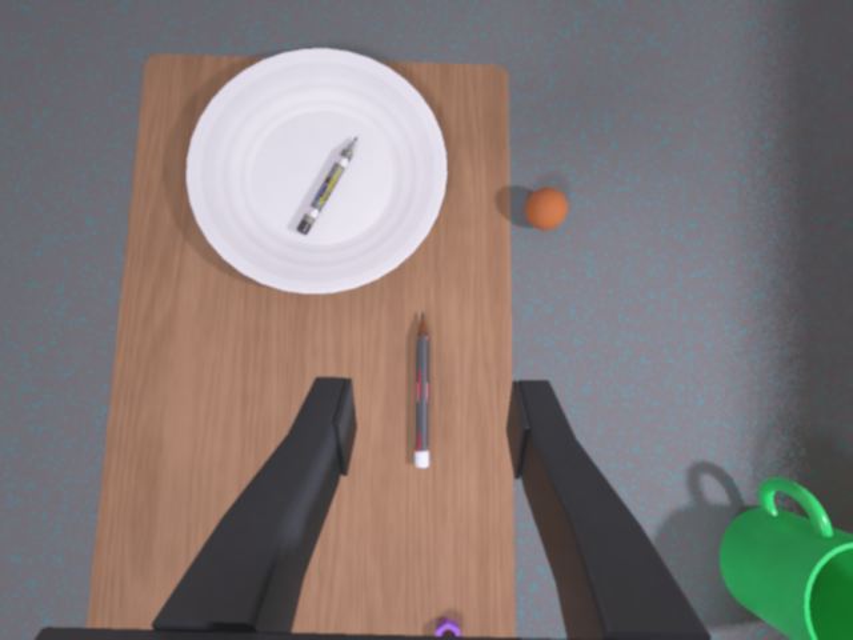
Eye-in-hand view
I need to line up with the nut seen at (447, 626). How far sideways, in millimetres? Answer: About 14 millimetres right.
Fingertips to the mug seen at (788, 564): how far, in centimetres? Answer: It's 34.9 centimetres.
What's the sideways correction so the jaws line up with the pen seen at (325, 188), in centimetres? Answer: Around 9.7 centimetres left.
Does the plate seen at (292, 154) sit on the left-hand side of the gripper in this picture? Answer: yes
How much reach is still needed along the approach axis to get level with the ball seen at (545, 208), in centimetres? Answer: 27.2 centimetres along the approach axis.
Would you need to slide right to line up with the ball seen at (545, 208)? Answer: yes
